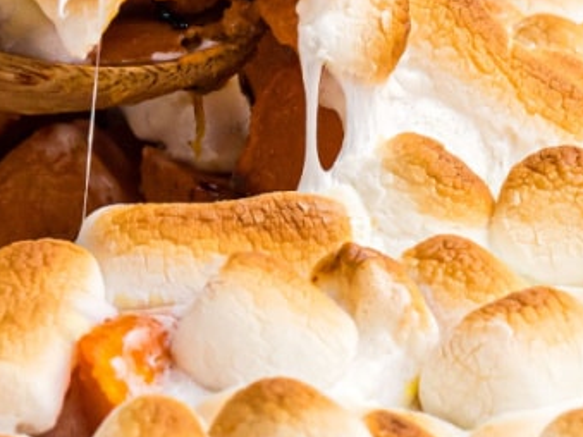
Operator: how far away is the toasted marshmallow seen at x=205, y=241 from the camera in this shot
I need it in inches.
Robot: 14.4
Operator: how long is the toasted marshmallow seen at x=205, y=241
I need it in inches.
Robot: 1.0
